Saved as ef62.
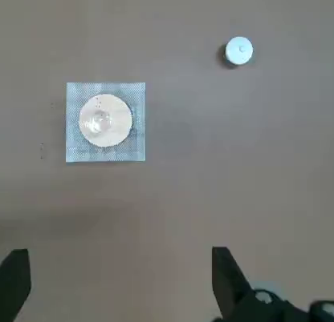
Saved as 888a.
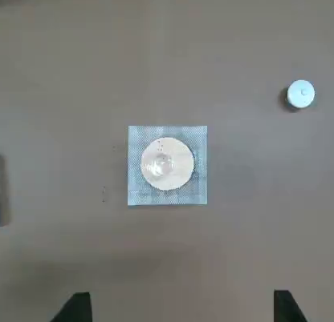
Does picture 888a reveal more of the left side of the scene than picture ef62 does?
yes

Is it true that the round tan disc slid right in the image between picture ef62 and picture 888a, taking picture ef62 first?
yes

